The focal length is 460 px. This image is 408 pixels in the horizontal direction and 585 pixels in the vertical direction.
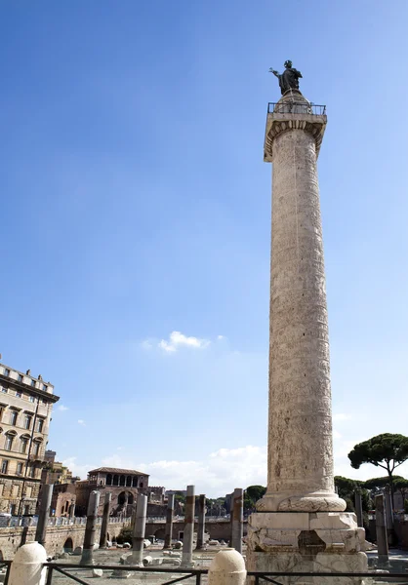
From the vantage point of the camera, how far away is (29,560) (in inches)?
229

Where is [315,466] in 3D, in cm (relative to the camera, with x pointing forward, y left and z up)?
(964, -234, -364)

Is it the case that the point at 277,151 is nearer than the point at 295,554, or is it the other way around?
the point at 295,554

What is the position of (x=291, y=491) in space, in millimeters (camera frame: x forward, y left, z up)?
(9516, -1803, -4119)

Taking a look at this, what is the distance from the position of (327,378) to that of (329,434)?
1.22m

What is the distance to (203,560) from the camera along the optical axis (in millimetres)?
21109

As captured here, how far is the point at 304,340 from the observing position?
10555 millimetres

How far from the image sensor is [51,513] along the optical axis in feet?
167

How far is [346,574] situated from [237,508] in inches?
707

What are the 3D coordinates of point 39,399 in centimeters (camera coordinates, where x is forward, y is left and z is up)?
(4381, 1563, -1015)

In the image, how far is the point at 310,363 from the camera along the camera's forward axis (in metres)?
10.4

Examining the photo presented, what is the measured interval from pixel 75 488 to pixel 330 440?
63188 millimetres

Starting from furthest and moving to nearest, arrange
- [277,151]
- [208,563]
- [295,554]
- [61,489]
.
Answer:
[61,489], [208,563], [277,151], [295,554]

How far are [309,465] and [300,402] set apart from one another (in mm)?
1300

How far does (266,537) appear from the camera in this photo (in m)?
9.04

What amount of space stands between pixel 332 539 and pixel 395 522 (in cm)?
3513

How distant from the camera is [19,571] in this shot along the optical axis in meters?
5.76

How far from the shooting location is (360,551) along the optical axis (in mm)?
8961

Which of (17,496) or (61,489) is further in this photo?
(61,489)

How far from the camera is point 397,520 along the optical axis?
1487 inches

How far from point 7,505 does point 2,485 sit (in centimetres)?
166

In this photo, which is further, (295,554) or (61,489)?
(61,489)

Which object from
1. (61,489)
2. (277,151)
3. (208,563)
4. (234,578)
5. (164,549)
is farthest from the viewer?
(61,489)
